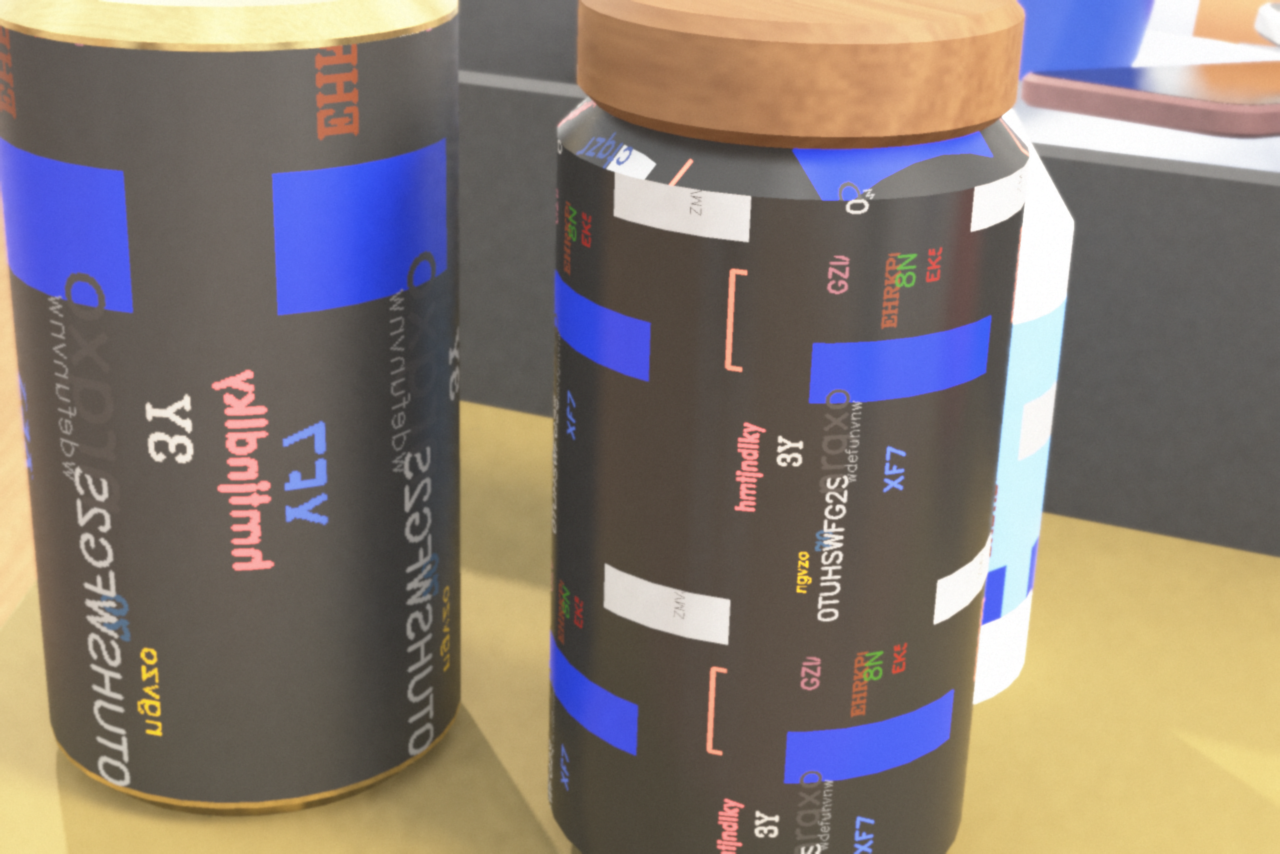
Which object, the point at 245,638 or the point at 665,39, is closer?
the point at 665,39

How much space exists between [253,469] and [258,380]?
0.01 meters

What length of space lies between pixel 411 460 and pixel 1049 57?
0.40 metres

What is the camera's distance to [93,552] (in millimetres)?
287

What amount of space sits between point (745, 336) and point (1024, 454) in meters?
0.10

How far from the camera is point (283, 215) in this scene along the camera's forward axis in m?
0.27

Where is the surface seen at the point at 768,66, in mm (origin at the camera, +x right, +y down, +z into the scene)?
(15, -42, 234)

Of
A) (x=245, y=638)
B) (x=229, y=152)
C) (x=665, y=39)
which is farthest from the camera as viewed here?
(x=245, y=638)

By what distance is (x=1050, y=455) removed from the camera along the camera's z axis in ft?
1.35

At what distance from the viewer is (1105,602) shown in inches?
14.92

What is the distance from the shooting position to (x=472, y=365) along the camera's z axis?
0.46m

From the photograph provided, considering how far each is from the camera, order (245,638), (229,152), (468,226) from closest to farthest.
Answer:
(229,152) → (245,638) → (468,226)

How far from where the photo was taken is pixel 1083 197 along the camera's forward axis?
0.39m

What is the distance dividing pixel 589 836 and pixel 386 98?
107 mm

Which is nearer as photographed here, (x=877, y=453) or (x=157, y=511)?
(x=877, y=453)

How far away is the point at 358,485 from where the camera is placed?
0.29m

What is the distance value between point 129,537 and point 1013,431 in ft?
0.46

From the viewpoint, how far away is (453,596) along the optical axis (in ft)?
1.03

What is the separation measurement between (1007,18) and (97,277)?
12.4 cm

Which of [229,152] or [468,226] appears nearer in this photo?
[229,152]

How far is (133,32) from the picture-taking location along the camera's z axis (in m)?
0.26

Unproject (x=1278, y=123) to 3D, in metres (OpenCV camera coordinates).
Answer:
(0.152, -0.072, 0.476)

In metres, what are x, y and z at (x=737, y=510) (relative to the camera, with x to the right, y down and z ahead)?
(0.012, 0.011, 0.252)
